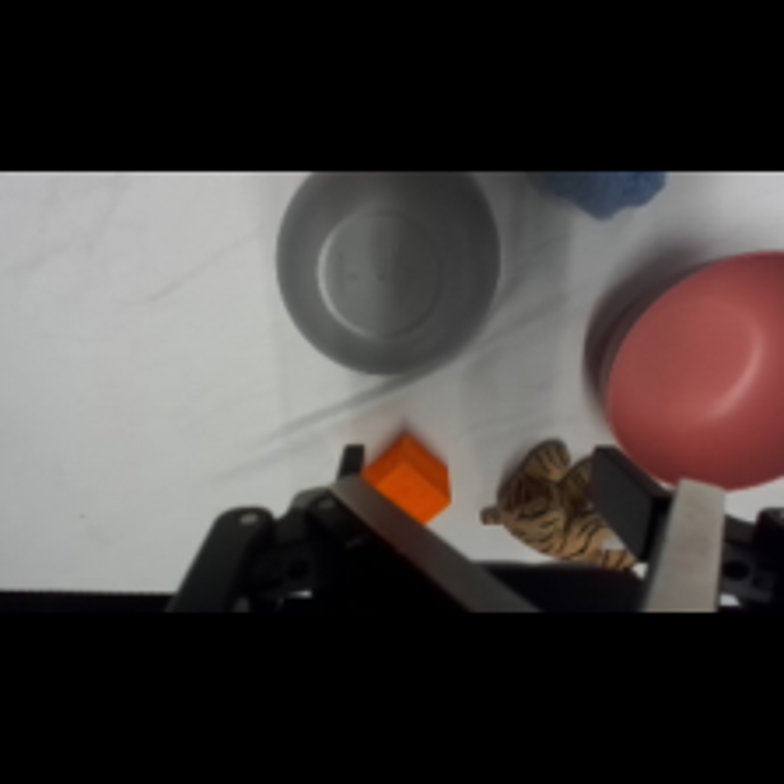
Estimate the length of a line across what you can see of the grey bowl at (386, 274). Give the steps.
Actual size ≈ 16.7 cm
Edge pixels: (281, 273), (498, 273)
Size in pixels = 498 - 281 = 217 px
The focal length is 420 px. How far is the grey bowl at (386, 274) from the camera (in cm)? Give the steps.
Distance from the camera = focal length * actual size / size in pixels = 420 * 16.7 / 217 = 32.3 cm
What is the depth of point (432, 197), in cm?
30.8
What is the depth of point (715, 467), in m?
0.357
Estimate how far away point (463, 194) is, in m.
0.304
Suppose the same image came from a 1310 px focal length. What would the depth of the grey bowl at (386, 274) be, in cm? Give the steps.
Distance from the camera = focal length * actual size / size in pixels = 1310 * 16.7 / 217 = 100.8 cm
